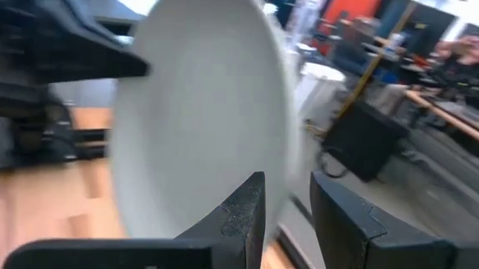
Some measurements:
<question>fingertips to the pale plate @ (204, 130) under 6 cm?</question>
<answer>No</answer>
